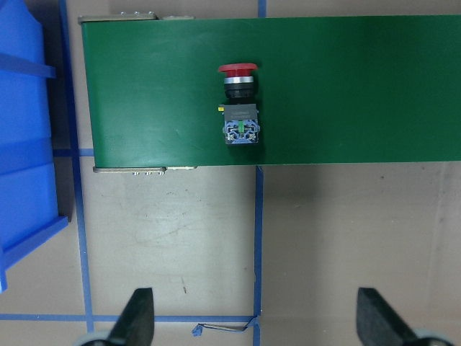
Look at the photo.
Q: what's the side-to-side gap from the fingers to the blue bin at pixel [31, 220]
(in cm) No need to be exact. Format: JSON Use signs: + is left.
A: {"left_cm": 24}
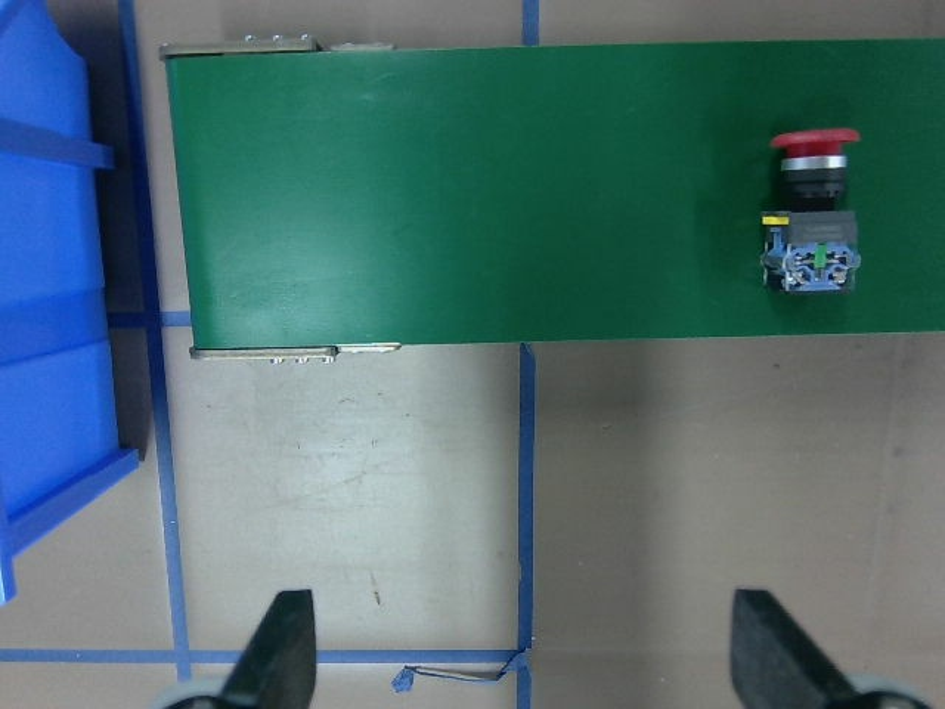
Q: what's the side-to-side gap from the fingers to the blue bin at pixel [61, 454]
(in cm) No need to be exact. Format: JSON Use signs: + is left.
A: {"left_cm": 25}
